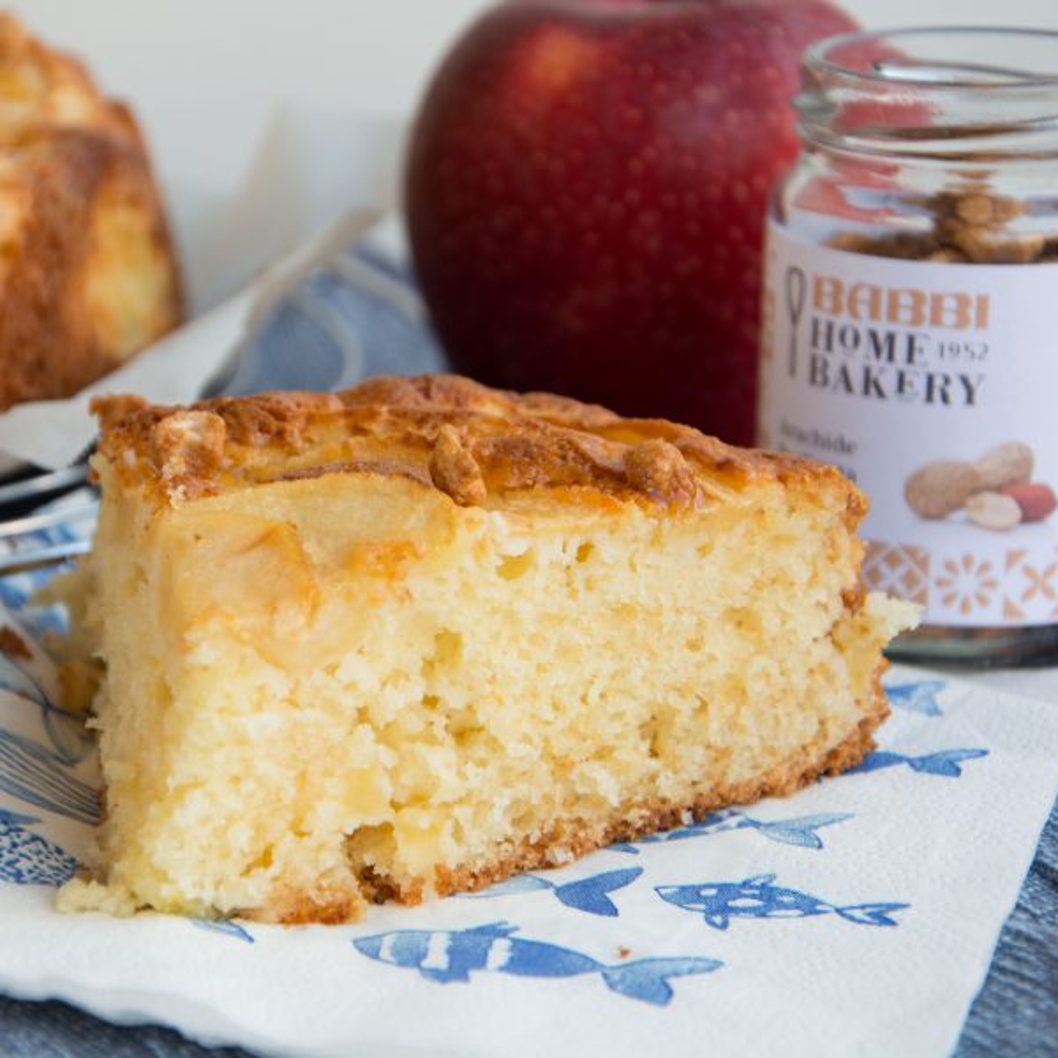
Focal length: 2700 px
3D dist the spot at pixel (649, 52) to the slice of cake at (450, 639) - 169 mm
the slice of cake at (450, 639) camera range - 358 mm
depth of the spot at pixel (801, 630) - 385 mm
